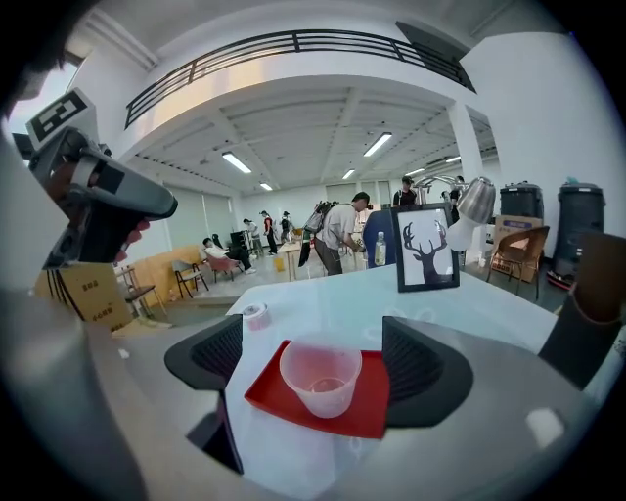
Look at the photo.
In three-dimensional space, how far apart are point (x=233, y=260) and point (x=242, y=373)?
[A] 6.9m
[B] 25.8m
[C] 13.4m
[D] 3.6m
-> [D] 3.6m
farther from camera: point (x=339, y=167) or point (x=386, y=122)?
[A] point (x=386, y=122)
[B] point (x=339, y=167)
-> [B] point (x=339, y=167)
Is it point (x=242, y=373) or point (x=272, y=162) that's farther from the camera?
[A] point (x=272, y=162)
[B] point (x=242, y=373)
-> [A] point (x=272, y=162)
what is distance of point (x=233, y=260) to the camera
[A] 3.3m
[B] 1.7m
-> [A] 3.3m
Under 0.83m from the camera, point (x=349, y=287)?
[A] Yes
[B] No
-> [A] Yes
